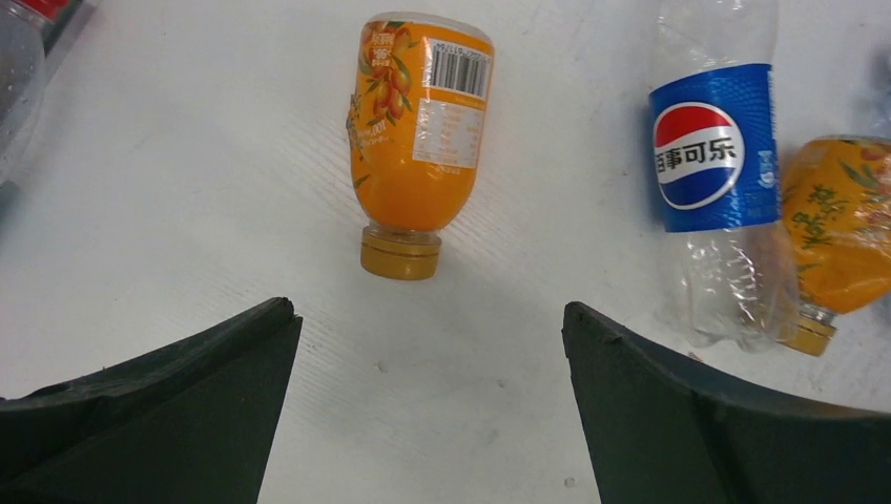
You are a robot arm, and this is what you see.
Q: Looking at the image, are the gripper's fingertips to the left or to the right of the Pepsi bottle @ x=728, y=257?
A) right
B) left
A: B)
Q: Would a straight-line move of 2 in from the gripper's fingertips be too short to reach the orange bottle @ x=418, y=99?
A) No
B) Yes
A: B)
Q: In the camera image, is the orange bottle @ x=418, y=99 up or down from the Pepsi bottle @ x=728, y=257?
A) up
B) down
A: A)
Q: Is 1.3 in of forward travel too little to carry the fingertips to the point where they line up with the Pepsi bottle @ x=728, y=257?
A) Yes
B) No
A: A)
